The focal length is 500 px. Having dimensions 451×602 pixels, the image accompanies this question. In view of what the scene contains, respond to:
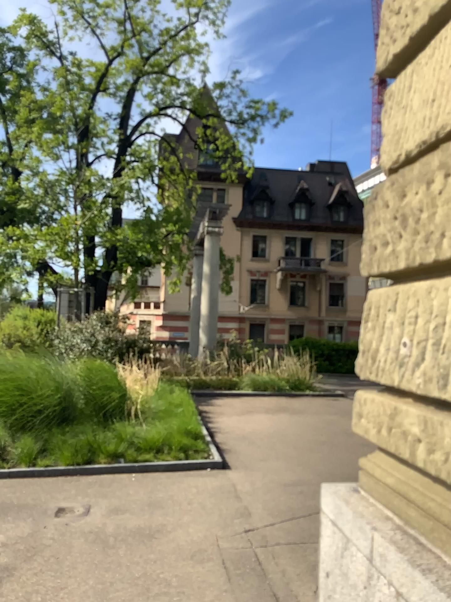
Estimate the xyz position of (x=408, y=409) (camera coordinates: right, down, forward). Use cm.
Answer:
(73, 46, 198)

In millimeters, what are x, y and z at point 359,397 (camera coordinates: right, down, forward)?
(625, 477, 2311)

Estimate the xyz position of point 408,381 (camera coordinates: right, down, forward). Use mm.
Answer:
(739, 347, 1999)

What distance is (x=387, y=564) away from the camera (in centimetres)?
184

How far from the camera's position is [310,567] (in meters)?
3.10

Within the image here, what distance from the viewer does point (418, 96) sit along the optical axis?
6.90 feet

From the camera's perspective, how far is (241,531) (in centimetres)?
365

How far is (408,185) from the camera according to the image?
2041mm

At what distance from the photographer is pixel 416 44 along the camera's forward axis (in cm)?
213

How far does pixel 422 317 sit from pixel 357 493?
93 cm

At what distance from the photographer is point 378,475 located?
87.0 inches

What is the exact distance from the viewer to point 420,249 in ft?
6.61

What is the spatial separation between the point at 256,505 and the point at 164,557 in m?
1.05

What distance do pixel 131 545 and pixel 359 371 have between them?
216cm

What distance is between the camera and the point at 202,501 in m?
4.28
